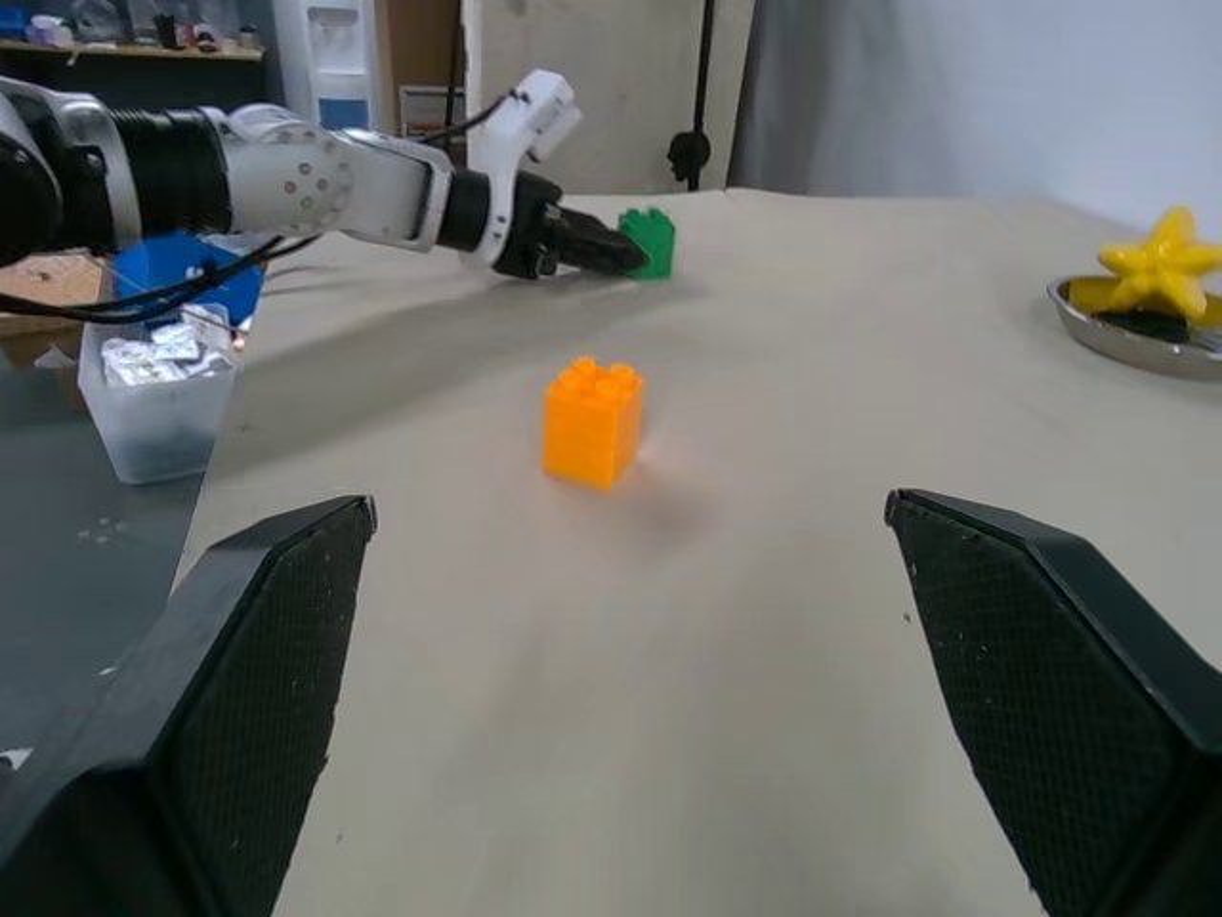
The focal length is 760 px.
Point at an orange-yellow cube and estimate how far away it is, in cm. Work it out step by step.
Location: (592, 405)
Edges: (587, 485), (596, 365)
Size in the image = sqrt((596 - 587)^2 + (485 - 365)^2) = 120 px
Actual size ≈ 4.9 cm
Distance from the camera = focal length * actual size / size in the image = 760 * 4.9 / 120 = 31.0 cm
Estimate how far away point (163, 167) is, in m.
0.341
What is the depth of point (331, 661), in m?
0.086
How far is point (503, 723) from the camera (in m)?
0.211
